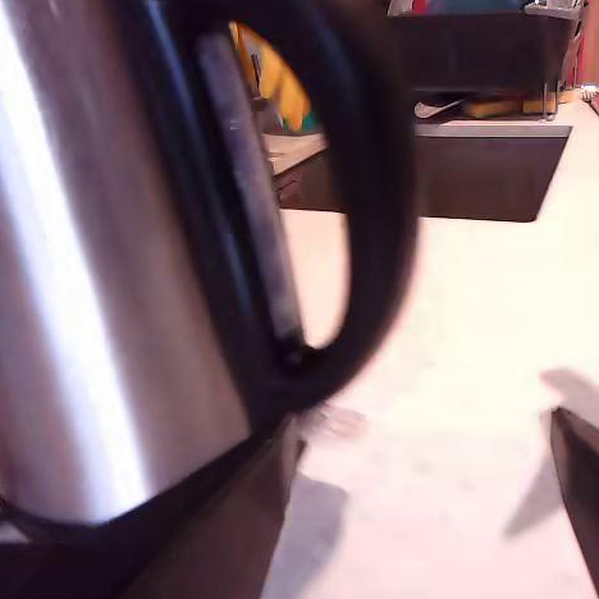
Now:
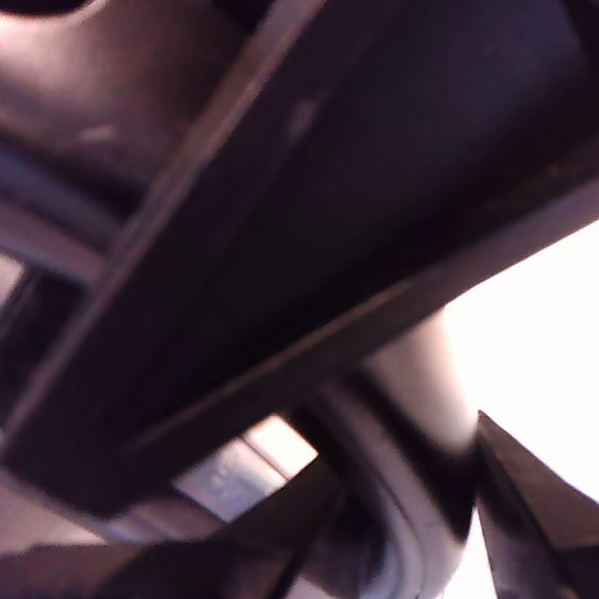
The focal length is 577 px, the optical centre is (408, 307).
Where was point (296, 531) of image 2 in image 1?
on the gripper
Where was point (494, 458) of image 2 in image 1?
on the gripper
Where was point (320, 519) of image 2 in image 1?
on the gripper
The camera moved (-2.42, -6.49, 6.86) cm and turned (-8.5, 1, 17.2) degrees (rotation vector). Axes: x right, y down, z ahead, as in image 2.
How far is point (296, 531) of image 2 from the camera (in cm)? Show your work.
Match in image 1: it moves with the camera, so can't triangulate
Depth: about 8.2 cm
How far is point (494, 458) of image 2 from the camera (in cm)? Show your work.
Match in image 1: it moves with the camera, so can't triangulate
Depth: about 10.5 cm
